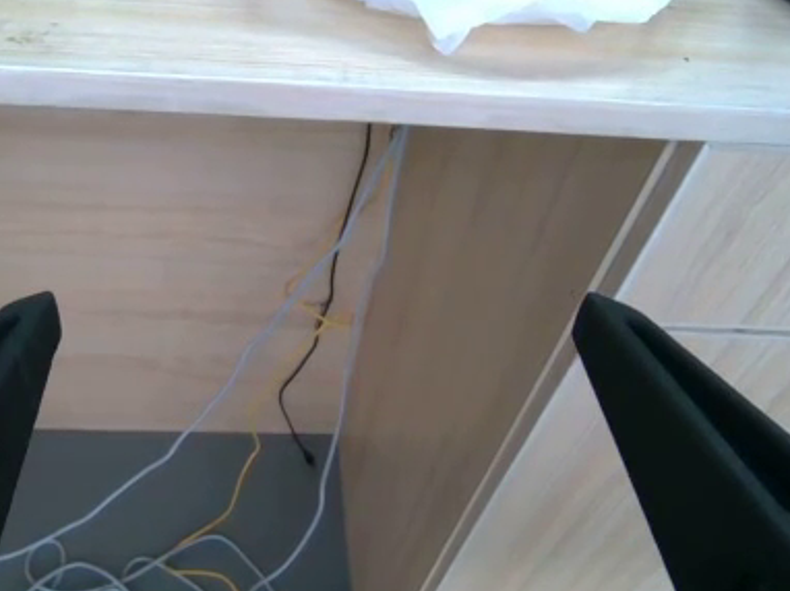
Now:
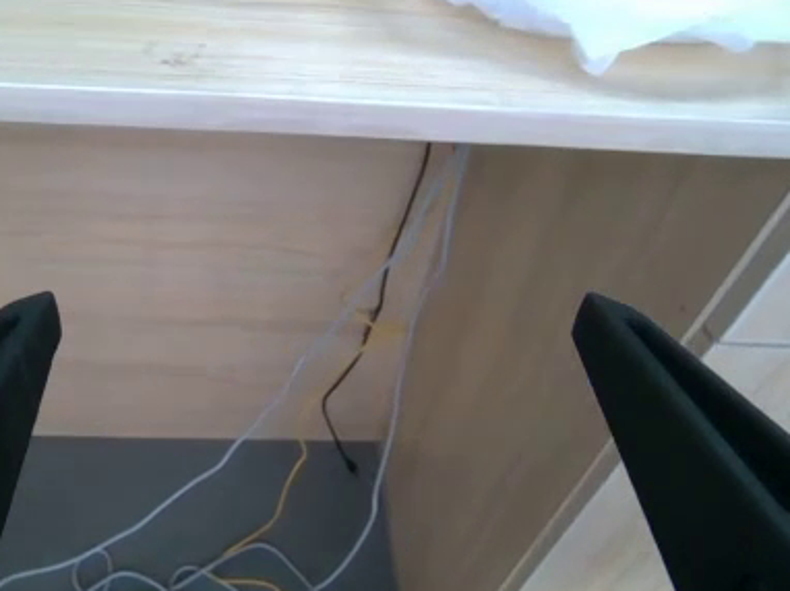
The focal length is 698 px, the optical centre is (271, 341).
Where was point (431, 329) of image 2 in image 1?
[377, 321]
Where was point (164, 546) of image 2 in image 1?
[118, 537]
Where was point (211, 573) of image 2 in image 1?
[164, 564]
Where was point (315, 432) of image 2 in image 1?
[269, 425]
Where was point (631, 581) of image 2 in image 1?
[550, 572]
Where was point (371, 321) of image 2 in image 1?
[321, 314]
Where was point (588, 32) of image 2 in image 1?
[431, 11]
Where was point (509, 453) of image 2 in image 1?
[437, 442]
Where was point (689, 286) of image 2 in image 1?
[575, 269]
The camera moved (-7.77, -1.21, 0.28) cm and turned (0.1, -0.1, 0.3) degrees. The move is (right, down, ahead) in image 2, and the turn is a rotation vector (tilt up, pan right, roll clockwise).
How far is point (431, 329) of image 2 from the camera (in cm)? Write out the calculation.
Same point in image 1: (377, 321)
Lens distortion: small
Corrected for the turn = (377, 321) rotated by (-0.1, 0.1, -0.3) degrees = (378, 322)
Parallax in x = 378 - 431 = -53 px
Pixels from centre = 378 - 271 = 107 px
Depth = (focal length * move right - pixels from centre * move ahead) / parallax = (698 * (-7.77) - 107 * 0.28) / (-53) = (-5423.46 - 29.96) / (-53) = -5453.42 / (-53) = 102.9 cm
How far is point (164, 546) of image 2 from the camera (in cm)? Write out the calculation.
Same point in image 1: (118, 537)
Lens distortion: small
Corrected for the turn = (118, 537) rotated by (-0.1, 0.1, -0.3) degrees = (120, 539)
Parallax in x = 120 - 164 = -44 px
Pixels from centre = 120 - 271 = -151 px
Depth = (focal length * move right - pixels from centre * move ahead) / parallax = (698 * (-7.77) - (-151) * 0.28) / (-44) = (-5423.46 - (-42.28)) / (-44) = -5381.18 / (-44) = 122.3 cm
